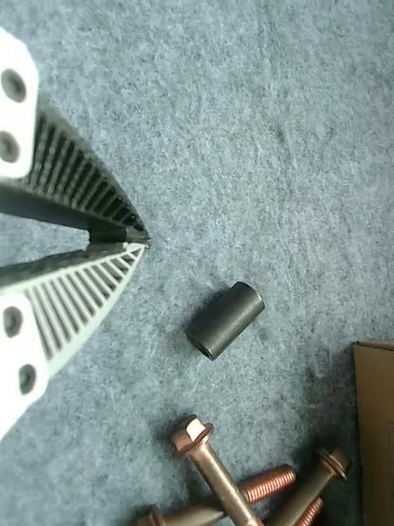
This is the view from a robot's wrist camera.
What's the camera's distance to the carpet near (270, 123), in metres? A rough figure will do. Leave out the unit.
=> 0.19
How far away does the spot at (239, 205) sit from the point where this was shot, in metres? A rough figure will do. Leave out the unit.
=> 0.18
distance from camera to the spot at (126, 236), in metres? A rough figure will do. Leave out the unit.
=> 0.12
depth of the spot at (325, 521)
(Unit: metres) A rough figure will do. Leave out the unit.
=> 0.18
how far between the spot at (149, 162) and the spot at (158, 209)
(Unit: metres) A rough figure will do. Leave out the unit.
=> 0.02
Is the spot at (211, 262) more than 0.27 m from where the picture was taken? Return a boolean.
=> False
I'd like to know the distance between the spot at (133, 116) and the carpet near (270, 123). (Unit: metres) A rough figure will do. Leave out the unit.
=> 0.07
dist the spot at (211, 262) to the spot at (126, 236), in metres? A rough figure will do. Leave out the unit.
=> 0.06
